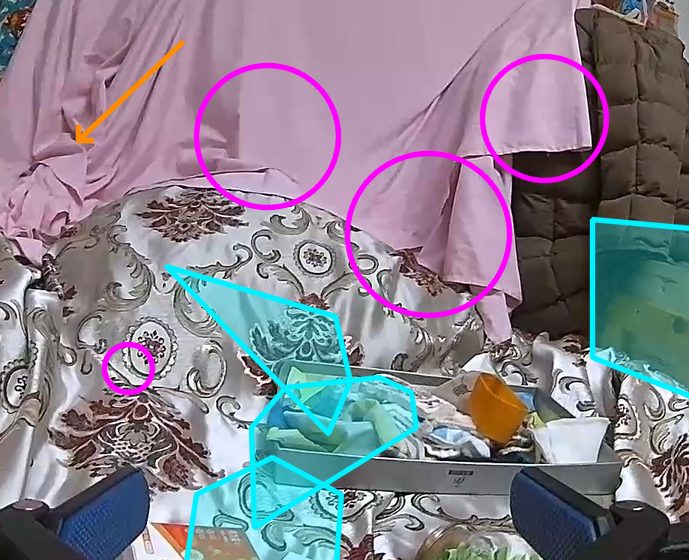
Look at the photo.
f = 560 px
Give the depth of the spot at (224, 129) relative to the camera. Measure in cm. ~111.0cm
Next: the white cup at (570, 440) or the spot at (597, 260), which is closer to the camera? the white cup at (570, 440)
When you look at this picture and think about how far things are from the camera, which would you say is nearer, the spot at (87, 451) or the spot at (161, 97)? the spot at (87, 451)
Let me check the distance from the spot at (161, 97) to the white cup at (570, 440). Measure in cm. ~100.7cm
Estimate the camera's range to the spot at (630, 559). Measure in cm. ~7.2cm
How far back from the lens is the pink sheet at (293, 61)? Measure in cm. ~114.5cm
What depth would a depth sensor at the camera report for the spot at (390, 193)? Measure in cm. ~118.7cm
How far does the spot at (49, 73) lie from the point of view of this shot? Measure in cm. ~103.2cm
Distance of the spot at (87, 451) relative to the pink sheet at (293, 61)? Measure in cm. ~96.3cm
